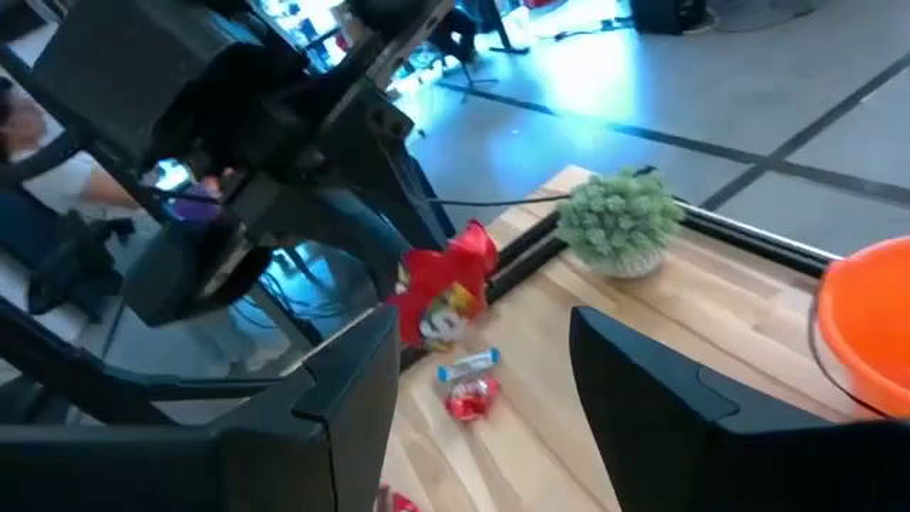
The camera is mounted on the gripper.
> Measure the gap from the fingertips to the red packet at (441, 299). A rough figure will do.
About 6 cm from the red packet at (441, 299).
